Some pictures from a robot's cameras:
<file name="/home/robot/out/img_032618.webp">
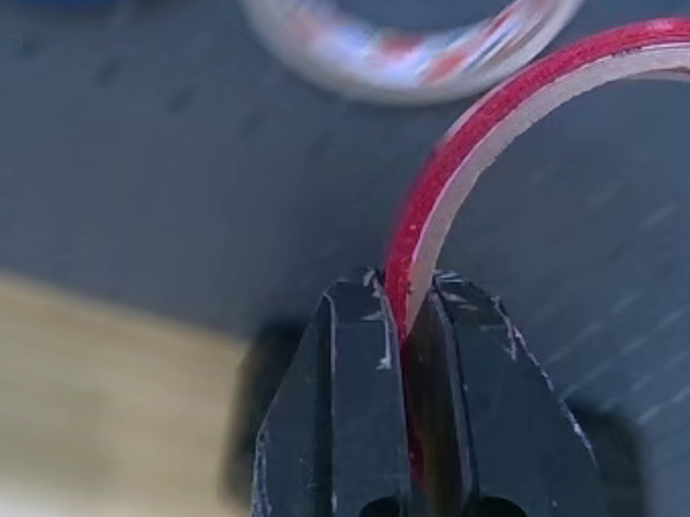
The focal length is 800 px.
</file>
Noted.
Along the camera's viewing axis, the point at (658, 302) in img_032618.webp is 34.6 cm out.
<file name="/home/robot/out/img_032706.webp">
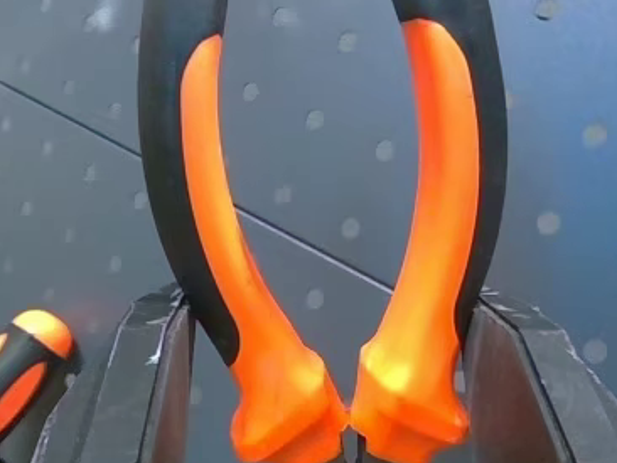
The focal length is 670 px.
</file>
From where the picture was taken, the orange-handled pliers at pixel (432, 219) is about 12.0 cm away.
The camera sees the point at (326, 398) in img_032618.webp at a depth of 9.8 cm.
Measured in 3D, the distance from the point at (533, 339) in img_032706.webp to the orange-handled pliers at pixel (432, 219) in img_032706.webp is 2.7 cm.
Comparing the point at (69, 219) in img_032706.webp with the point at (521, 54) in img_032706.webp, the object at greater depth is the point at (69, 219) in img_032706.webp.
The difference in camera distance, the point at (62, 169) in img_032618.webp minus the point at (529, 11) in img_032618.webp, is 7.8 cm.
